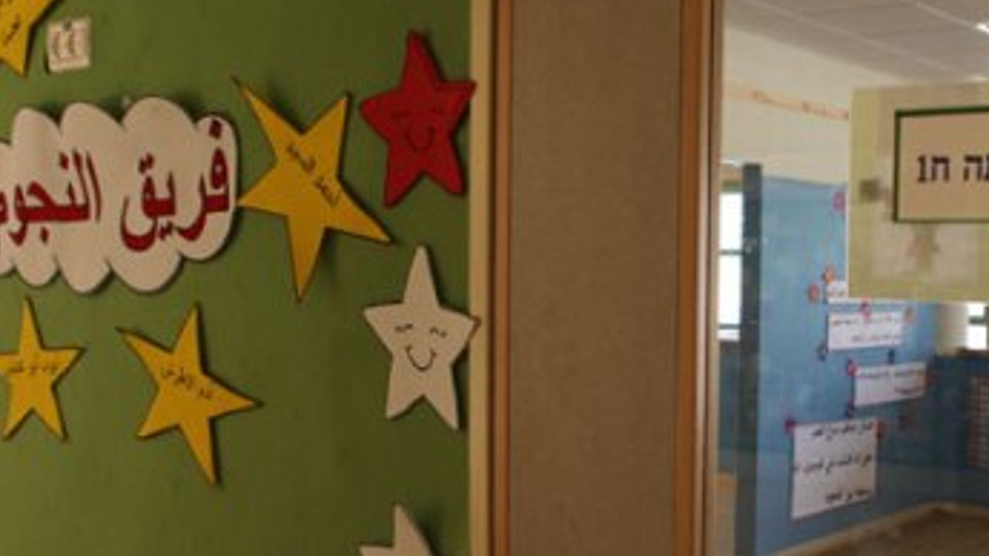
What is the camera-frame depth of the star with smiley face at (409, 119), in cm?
169.7
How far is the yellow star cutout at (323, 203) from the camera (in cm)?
184.6
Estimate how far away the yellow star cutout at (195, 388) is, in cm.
205.7
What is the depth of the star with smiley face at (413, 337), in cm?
172.4
